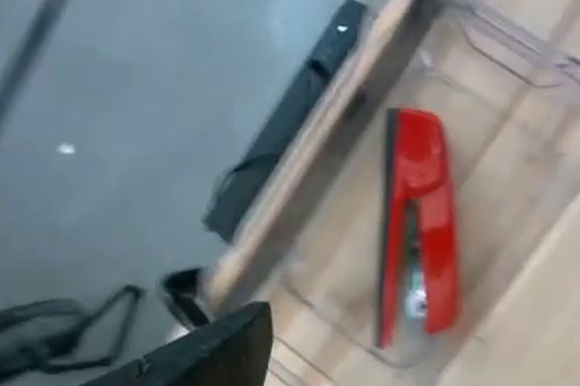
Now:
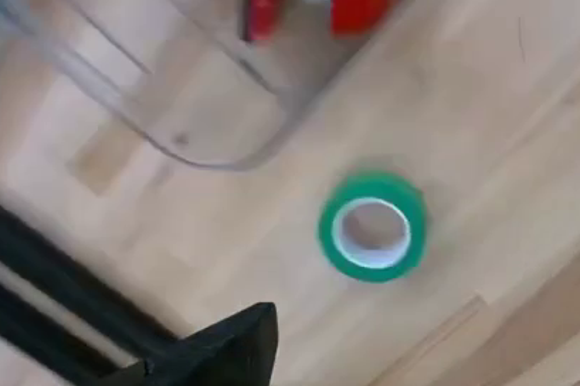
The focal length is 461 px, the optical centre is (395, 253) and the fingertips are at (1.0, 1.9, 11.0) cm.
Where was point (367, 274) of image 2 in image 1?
out of view
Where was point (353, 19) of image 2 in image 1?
[440, 325]
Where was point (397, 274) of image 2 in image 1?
out of view
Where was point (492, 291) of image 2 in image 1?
out of view
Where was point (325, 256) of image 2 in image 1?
out of view
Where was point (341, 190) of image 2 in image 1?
out of view
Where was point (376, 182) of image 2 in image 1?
out of view
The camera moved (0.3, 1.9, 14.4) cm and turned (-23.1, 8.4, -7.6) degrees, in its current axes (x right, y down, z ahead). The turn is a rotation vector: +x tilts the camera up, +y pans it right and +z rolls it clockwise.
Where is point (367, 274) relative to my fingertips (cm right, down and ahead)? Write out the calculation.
Same point in image 1: out of view, so can't triangulate
Estimated depth ≈ 26.2 cm
Right of the camera = (x − centre x) × depth / focal length = (367 − 395) × 26.2 / 461 = -1.6 cm
Down from the camera = (y − centre y) × depth / focal length = (274 − 253) × 26.2 / 461 = 1.2 cm
From the fingertips = (right, down, depth) − fingertips = (-1.6, 1.2, 26.2) − (1.0, 1.9, 11.0) = (-2.6, -0.7, 15.2) cm
Is that point where the fingertips would close? no
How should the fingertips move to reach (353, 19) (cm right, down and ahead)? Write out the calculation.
Same point in image 1: (440, 325)
Lens distortion: small
Corrected for the turn = (440, 325) rotated by (23.1, -8.4, 7.6) degrees = (374, 137)
Shift in y = 137 − 19 = 118 px
Pixels from centre = 137 − 253 = -116 px
Depth = (focal length × move down − pixels from centre × move ahead) / shift = (461 × 1.9 − (-116) × 14.4) / 118 = (875.9 − (-1670.4)) / 118 = 2546.3 / 118 = 21.6 cm
Right of the camera = (x − centre x) × depth / focal length = (353 − 395) × 21.6 / 461 = -2.0 cm
Down from the camera = (y − centre y) × depth / focal length = (19 − 253) × 21.6 / 461 = -11.0 cm
From the fingertips = (right, down, depth) − fingertips = (-2.0, -11.0, 21.6) − (1.0, 1.9, 11.0) = (-3.0, -12.9, 10.6) cm
Is that point where the fingertips would close? no
